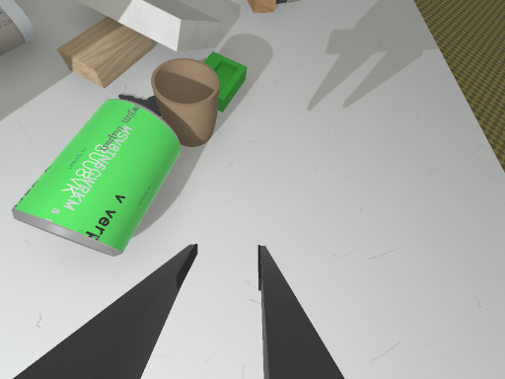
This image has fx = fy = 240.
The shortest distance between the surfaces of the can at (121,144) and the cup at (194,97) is 1.3cm.
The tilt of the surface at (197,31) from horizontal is 90 deg.
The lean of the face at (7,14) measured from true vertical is 26 deg.
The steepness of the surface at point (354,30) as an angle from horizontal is 0 deg.
